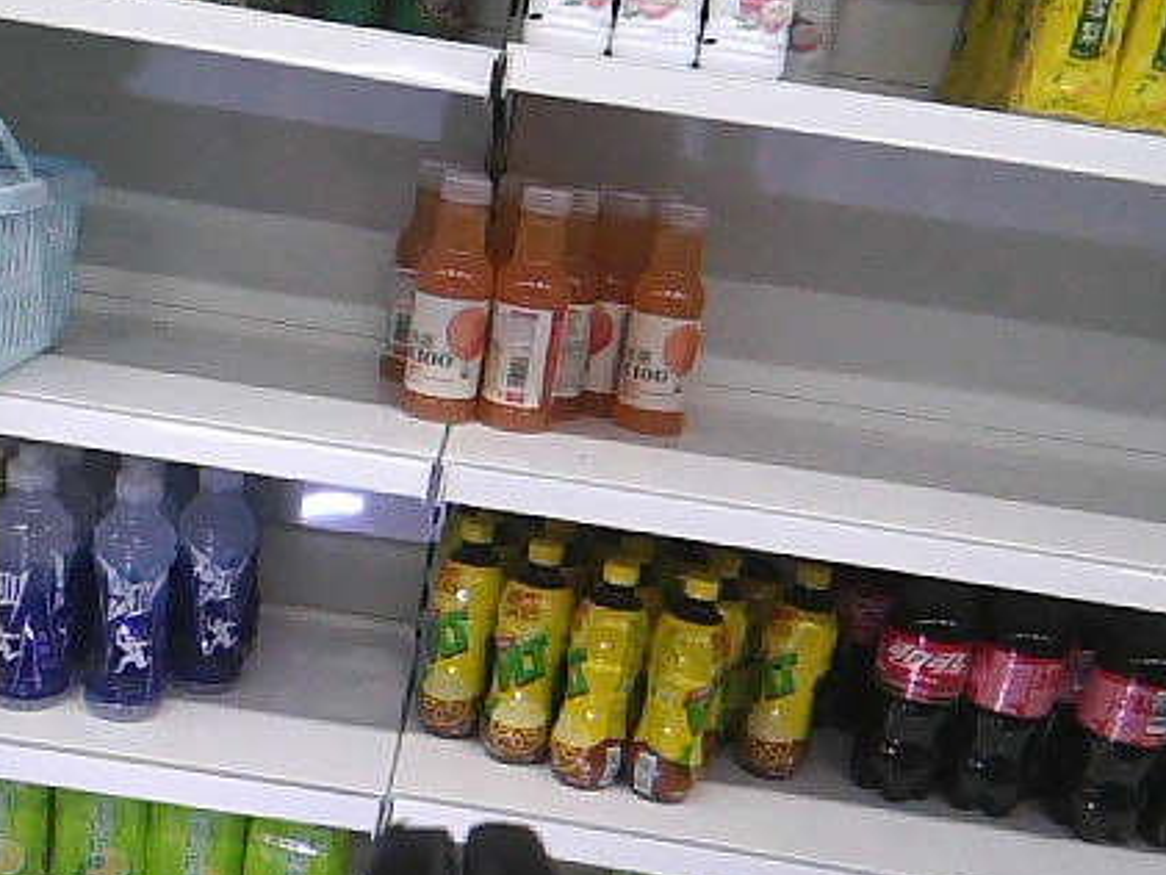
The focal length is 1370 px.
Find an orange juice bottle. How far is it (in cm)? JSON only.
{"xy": [452, 294], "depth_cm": 110.9}
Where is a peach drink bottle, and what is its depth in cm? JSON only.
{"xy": [533, 294], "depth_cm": 111.4}
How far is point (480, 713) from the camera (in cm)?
126.1
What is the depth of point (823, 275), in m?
1.31
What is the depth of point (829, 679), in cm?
131.7
